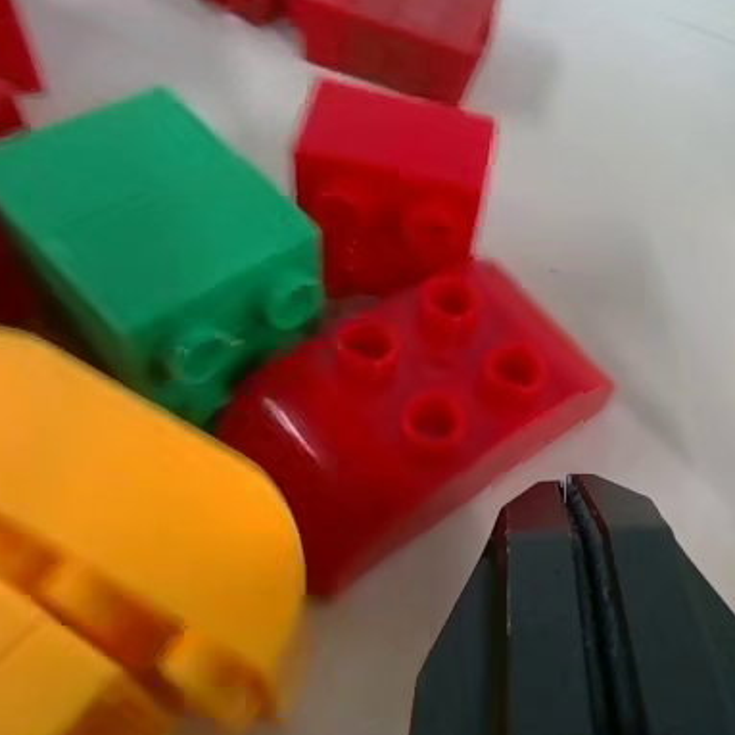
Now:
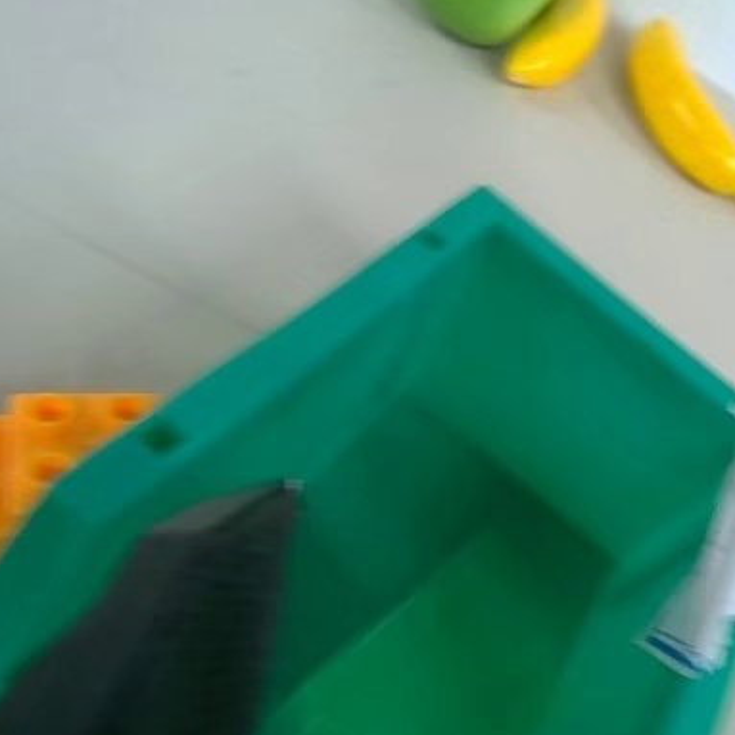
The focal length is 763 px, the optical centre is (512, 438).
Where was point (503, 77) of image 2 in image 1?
out of view
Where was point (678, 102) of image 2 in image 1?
out of view
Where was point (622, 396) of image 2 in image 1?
out of view
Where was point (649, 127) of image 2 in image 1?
out of view
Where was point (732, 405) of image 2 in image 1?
out of view
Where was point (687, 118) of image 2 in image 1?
out of view
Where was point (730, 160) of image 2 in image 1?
out of view
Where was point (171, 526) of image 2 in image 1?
on the gripper
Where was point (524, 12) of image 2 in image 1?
out of view
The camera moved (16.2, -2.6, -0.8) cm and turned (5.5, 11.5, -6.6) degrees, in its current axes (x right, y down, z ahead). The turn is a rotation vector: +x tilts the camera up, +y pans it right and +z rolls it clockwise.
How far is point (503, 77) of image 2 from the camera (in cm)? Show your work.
Same point in image 1: out of view, so can't triangulate
Estimated depth ≈ 41.3 cm
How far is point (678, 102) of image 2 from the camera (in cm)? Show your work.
Same point in image 1: out of view, so can't triangulate
Estimated depth ≈ 44.6 cm
